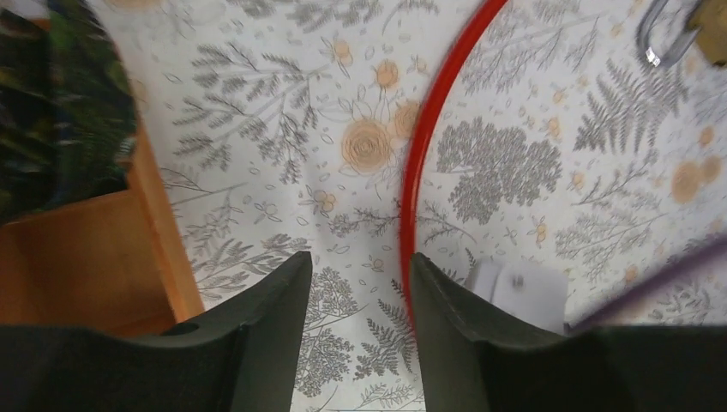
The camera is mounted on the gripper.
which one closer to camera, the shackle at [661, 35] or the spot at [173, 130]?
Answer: spot at [173, 130]
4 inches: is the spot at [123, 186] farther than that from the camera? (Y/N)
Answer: Y
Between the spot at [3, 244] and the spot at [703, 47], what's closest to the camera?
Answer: spot at [3, 244]
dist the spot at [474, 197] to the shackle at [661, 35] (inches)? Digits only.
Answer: 10.1
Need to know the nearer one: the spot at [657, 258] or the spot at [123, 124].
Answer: spot at [123, 124]
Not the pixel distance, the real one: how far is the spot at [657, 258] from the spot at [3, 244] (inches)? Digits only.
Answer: 22.1
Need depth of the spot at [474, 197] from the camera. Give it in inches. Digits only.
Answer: 12.4
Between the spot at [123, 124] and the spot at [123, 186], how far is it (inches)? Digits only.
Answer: 1.4
